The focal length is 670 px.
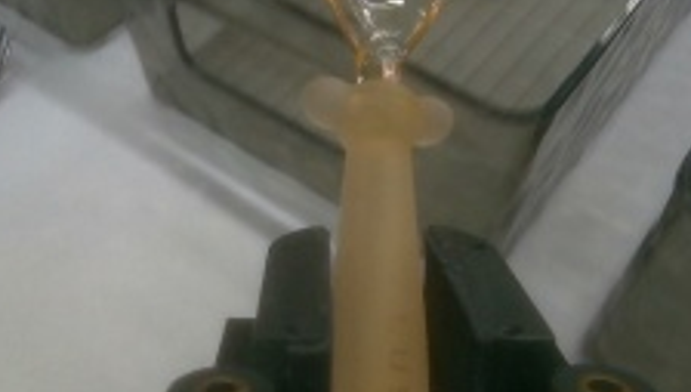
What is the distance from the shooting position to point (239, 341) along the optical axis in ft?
0.279

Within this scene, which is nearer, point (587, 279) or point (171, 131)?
point (587, 279)

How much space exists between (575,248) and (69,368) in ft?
0.528

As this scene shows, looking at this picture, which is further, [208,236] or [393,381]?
[208,236]

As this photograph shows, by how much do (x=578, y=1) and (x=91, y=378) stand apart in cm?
23.8

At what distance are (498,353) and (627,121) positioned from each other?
0.202 m

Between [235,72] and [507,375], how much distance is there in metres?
0.173

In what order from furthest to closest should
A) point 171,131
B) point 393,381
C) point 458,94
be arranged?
point 171,131 → point 458,94 → point 393,381

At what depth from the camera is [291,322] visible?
75 millimetres

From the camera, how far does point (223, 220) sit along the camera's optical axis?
0.225 meters

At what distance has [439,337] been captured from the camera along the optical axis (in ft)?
0.268

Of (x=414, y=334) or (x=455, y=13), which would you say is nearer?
(x=414, y=334)

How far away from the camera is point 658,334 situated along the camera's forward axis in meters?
0.163

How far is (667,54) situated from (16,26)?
0.268 meters

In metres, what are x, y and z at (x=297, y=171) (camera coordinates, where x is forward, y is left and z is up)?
(0.226, 0.016, 0.008)

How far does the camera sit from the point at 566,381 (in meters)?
0.069

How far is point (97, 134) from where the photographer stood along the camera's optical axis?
249 mm

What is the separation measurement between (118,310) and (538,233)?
13.6cm

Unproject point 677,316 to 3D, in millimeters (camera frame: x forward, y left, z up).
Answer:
(154, -75, -28)

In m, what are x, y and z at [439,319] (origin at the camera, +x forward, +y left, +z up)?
(0.082, -0.011, -0.015)

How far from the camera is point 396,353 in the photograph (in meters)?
0.080

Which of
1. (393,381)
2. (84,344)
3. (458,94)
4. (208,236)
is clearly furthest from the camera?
(208,236)

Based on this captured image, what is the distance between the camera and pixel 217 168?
9.40 inches
